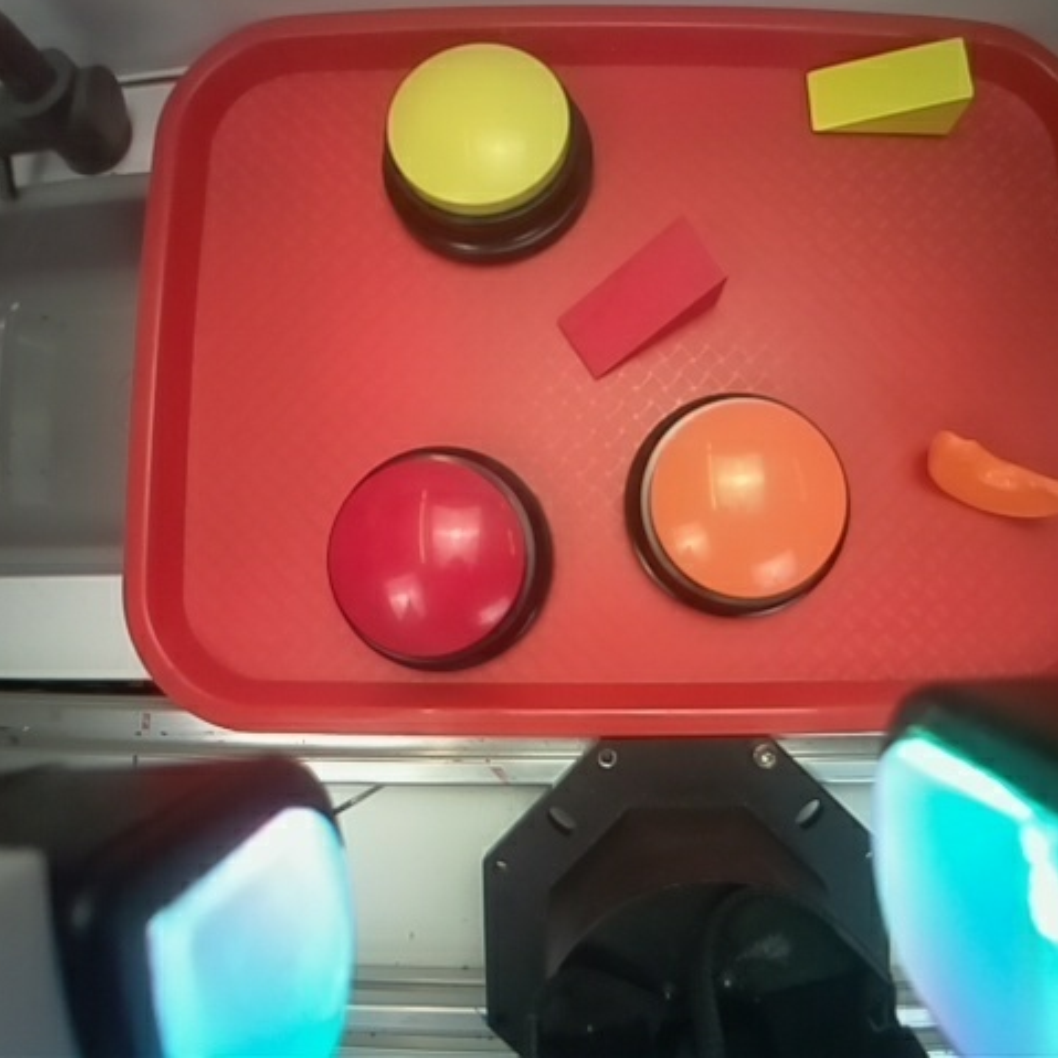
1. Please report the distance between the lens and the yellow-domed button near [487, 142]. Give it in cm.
27.4
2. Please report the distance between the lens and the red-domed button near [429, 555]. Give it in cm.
26.0
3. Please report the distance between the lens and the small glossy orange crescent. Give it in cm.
27.7
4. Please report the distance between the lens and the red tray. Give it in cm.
30.4
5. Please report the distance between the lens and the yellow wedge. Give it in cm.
29.5
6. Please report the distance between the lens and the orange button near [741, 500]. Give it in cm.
26.2
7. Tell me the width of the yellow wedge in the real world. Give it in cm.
3.4
